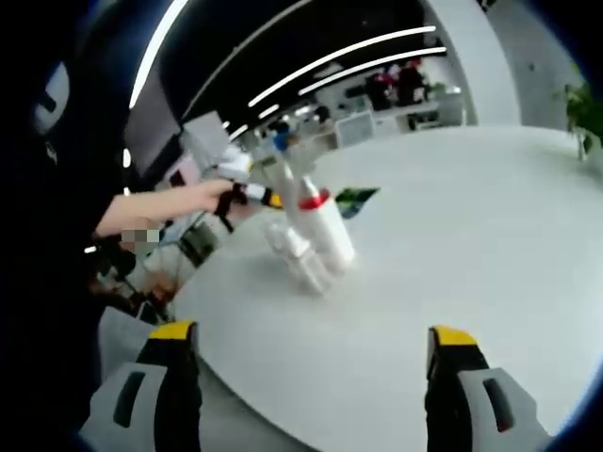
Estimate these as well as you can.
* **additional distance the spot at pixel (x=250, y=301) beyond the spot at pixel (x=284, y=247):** 8 centimetres
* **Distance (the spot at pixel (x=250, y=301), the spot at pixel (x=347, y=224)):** 25 centimetres
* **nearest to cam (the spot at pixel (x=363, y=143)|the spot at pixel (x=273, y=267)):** the spot at pixel (x=273, y=267)
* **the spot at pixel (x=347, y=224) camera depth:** 41 centimetres
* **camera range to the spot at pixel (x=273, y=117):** 488 centimetres
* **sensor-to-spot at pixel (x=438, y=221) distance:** 30 centimetres
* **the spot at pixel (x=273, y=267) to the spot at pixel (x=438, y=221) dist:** 33 centimetres
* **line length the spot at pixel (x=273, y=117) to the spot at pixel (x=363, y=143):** 502 centimetres
